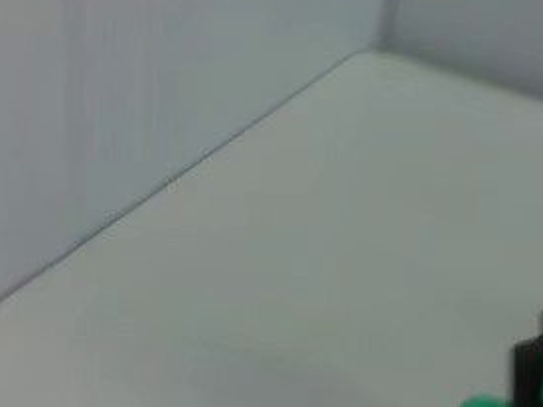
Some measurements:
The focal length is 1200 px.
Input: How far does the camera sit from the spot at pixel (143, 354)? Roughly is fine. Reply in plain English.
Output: From the lens, the spot at pixel (143, 354) is about 57 cm away.
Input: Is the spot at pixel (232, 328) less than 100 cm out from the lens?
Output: yes
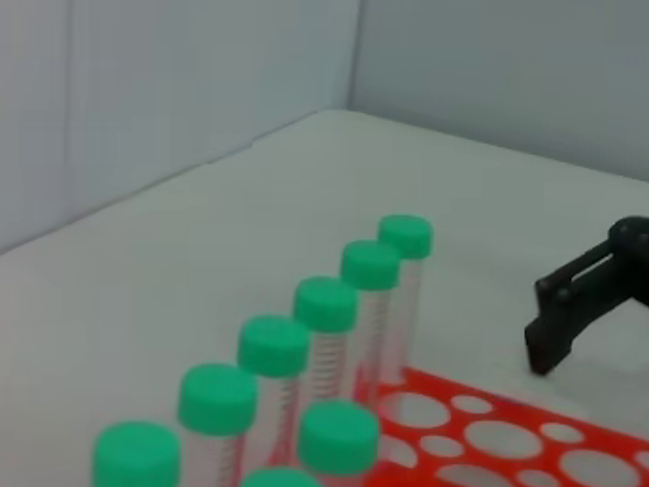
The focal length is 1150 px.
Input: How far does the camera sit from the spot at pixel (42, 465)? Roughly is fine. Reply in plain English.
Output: From the lens, the spot at pixel (42, 465) is about 46 cm away.
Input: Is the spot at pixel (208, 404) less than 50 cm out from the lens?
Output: yes
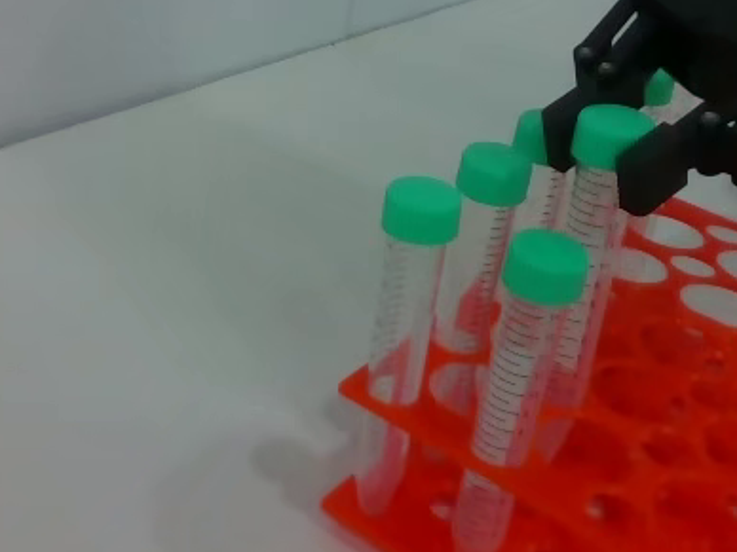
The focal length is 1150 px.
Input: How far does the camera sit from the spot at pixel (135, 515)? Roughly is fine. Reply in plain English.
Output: From the lens, the spot at pixel (135, 515) is about 36 cm away.
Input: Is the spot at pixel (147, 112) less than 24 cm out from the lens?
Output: no
